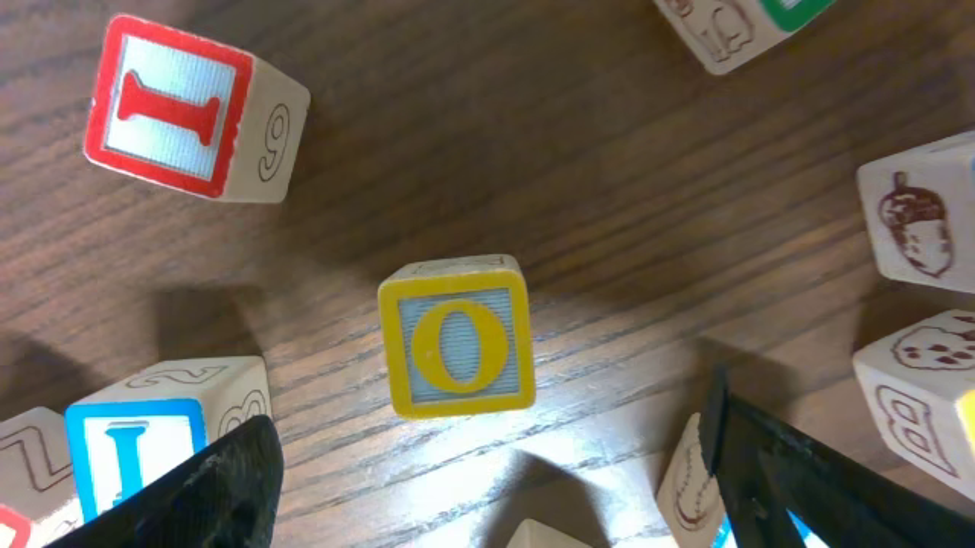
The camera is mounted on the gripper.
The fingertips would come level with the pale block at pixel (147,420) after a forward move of 0.008 metres.
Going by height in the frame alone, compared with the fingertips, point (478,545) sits lower.
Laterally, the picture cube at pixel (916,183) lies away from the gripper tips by 0.095 metres right.
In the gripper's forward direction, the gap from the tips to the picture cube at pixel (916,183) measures 0.034 metres.
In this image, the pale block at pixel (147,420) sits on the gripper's left.
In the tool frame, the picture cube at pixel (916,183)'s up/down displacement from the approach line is 0.044 metres up.
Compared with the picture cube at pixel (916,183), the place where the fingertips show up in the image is lower.
